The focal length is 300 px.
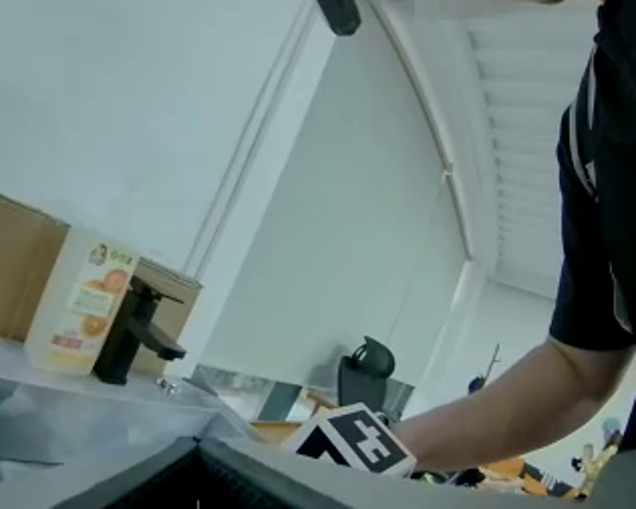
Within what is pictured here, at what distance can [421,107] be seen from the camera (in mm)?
2146

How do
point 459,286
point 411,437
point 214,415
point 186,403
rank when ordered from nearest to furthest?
point 411,437 → point 186,403 → point 214,415 → point 459,286

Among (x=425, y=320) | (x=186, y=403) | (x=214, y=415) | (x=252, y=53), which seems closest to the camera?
(x=186, y=403)

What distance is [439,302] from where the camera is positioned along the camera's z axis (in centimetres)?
337.8

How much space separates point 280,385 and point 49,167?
1.410 metres

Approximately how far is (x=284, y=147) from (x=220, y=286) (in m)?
0.367

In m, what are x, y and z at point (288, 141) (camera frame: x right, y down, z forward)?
(-0.060, -0.274, 0.740)

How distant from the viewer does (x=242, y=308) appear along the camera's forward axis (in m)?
1.005

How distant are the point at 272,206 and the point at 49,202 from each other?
75.1cm

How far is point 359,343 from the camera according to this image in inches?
73.23

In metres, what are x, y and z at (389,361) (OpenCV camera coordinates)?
(0.403, 0.557, 1.654)

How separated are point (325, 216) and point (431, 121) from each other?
60.20 inches

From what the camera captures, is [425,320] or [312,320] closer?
[312,320]

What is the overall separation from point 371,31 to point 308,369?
5.704 ft

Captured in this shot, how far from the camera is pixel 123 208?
45.1 cm

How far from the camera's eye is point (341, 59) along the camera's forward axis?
128.5 centimetres

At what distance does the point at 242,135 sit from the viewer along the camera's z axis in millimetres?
652

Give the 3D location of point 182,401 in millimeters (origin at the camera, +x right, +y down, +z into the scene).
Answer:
(-215, 252, 439)

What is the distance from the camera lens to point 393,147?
1798mm

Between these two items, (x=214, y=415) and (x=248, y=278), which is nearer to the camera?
(x=214, y=415)

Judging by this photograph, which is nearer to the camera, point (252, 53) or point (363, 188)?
point (252, 53)

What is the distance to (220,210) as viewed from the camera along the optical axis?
621 millimetres

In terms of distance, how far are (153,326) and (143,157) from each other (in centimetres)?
31.0
